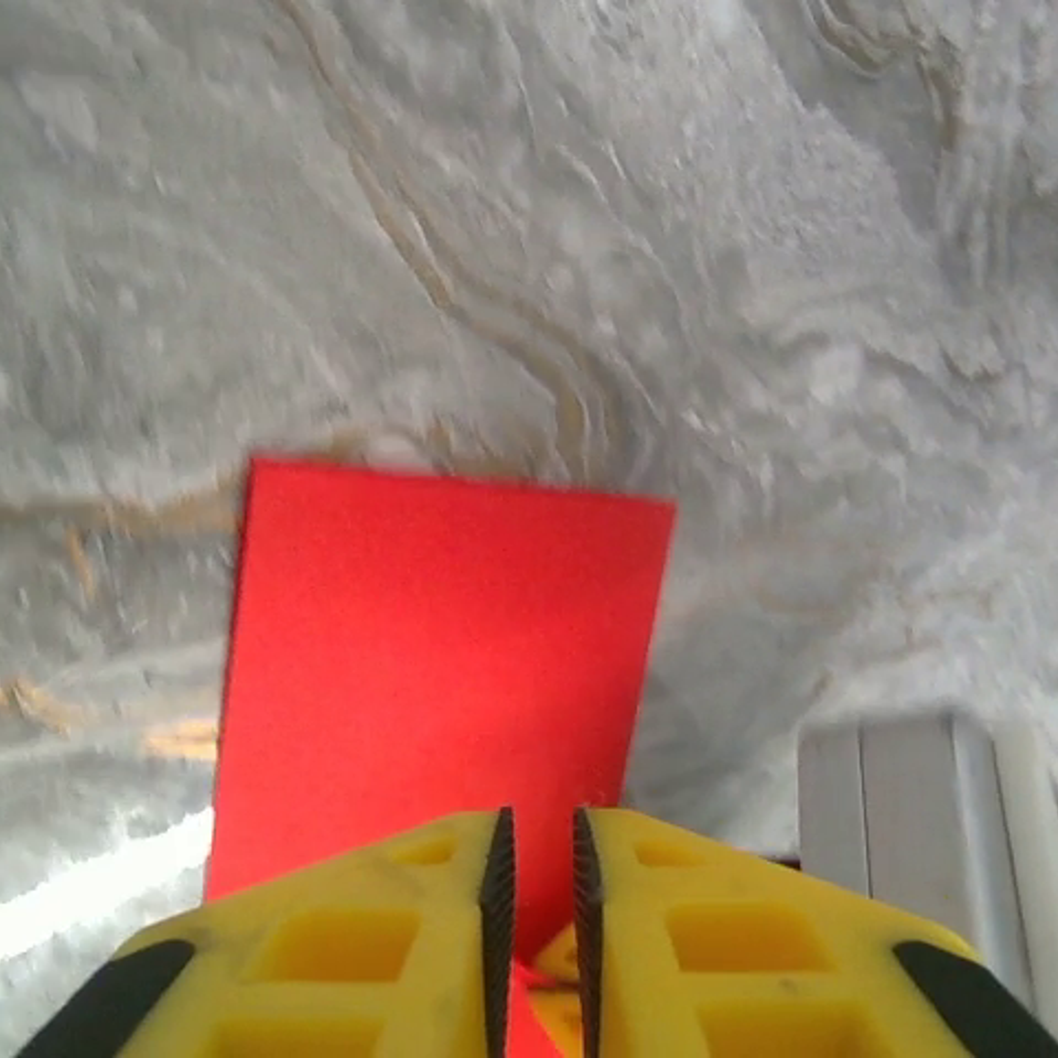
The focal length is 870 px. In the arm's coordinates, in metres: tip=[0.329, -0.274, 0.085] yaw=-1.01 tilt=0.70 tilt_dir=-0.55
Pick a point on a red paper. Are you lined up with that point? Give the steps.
Red paper: pixel (439, 638)
Spot straight below the gripper: (290, 680)
Gap right in the picture ≈ 0.030 m
Gap up in the picture ≈ 0.003 m
Picture right, in the arm's axes = (cos(yaw), sin(yaw)) = (cos(-1.01), sin(-1.01)) = (0.532, -0.847)
Picture up, in the arm's axes = (-sin(yaw), cos(yaw)) = (0.847, 0.532)
Move = gap right * picture right + gap up * picture up = 0.030 * (0.532, -0.847) + 0.003 * (0.847, 0.532) = (0.019, -0.024) m
New position = tip + move = (0.329, -0.274) + (0.019, -0.024) = (0.348, -0.298) m
Length of the move = sqrt(0.019^2 + (-0.024)^2) = 0.031 m
Lined up (within 0.02 m)? 0.031 >= 0.02, so no
